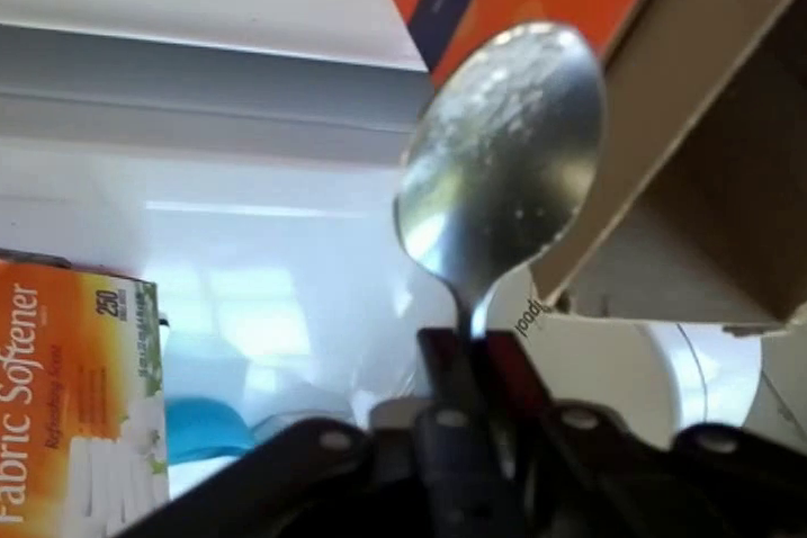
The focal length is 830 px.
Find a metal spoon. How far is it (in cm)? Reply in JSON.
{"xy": [501, 158], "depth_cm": 14.7}
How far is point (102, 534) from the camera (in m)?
0.382
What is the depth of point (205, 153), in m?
0.453
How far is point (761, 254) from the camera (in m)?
0.275
